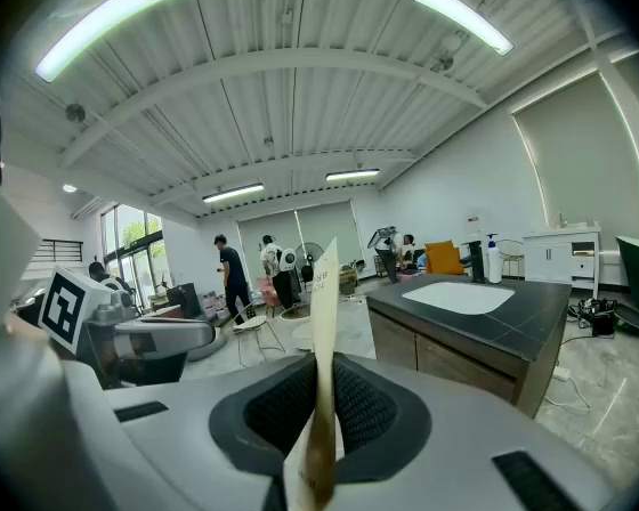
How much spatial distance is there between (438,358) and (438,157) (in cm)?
414.7

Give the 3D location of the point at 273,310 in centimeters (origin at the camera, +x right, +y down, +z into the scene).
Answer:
(-100.6, 119.0, 354.5)

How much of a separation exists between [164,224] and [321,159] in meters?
4.77

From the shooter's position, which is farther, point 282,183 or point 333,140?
point 282,183

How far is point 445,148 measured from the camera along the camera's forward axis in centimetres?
277.1

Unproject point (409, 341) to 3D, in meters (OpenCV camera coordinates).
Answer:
(0.368, 0.349, 0.606)

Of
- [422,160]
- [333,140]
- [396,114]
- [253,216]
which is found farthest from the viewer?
[253,216]

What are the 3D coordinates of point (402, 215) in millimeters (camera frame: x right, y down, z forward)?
(2380, -1198, 4659)

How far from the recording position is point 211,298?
12.997 ft

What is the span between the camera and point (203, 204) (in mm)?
3910

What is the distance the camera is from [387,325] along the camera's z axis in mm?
756

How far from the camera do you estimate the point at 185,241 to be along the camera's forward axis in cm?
442.2

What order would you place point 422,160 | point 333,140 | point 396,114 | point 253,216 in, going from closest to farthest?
point 396,114 < point 333,140 < point 422,160 < point 253,216

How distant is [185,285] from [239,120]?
413.8cm

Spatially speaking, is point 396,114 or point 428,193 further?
point 428,193

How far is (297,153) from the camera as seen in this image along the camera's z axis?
9.663 ft

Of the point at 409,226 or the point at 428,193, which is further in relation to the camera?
the point at 409,226

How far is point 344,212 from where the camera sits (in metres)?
5.34

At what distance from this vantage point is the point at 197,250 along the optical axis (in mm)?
4530

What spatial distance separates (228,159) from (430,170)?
4106mm

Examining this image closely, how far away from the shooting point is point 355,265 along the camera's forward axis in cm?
517.8

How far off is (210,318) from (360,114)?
5.12 m

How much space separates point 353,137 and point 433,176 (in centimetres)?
204.0
